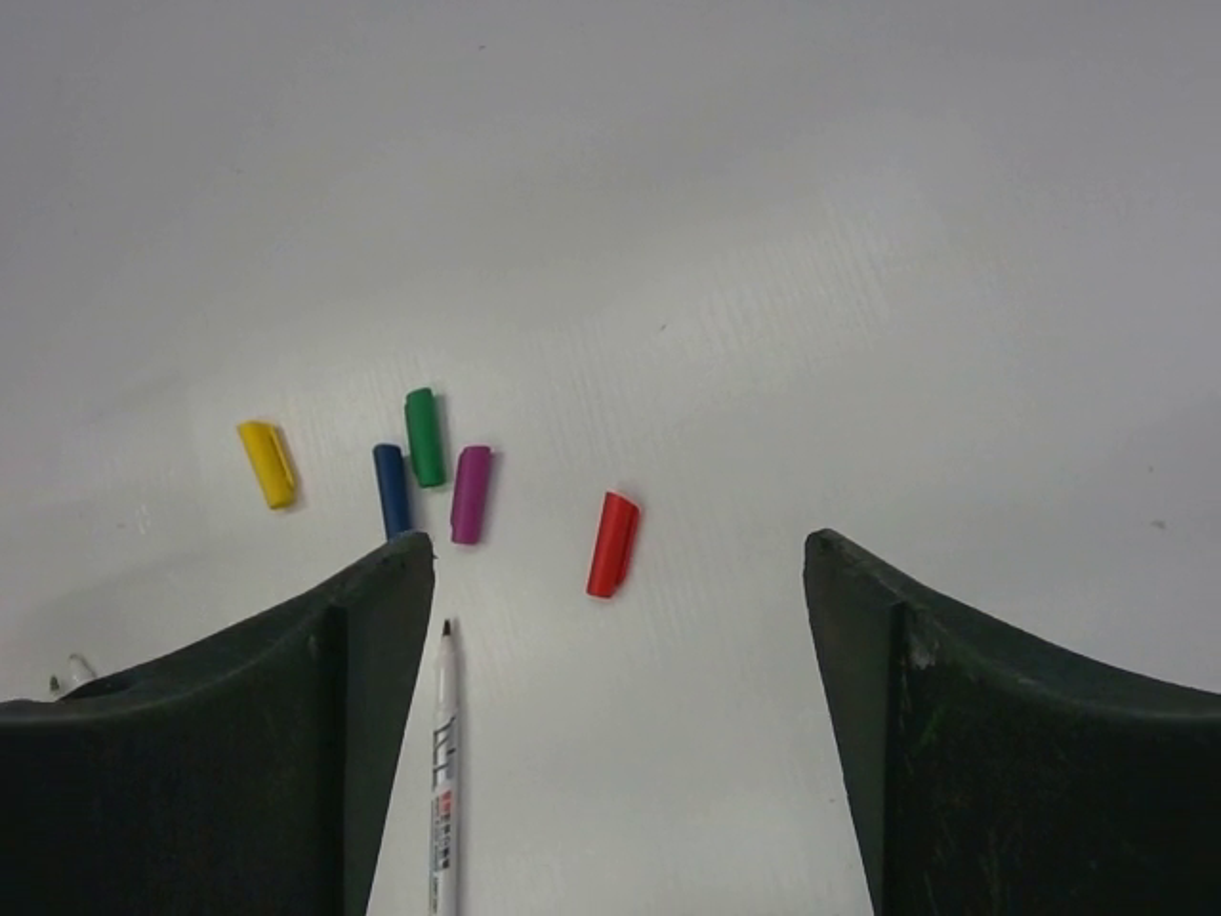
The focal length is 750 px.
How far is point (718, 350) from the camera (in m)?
0.308
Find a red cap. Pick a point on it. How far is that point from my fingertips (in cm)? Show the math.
Where the fingertips would meet: pixel (617, 547), depth ≈ 15.0 cm
Red cap: pixel (615, 544), depth ≈ 29.8 cm
Forward = object depth - fingertip depth = 29.8 - 15.0 = 14.8 cm
Right of the fingertips ≈ -0.2 cm
Down from the fingertips ≈ 1.5 cm
Straight-line distance = √(forward² + right² + down²) = √(14.8² + (-0.2)² + 1.5²) = 14.9 cm
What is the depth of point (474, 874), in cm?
30.0
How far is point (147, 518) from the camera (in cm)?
34.8
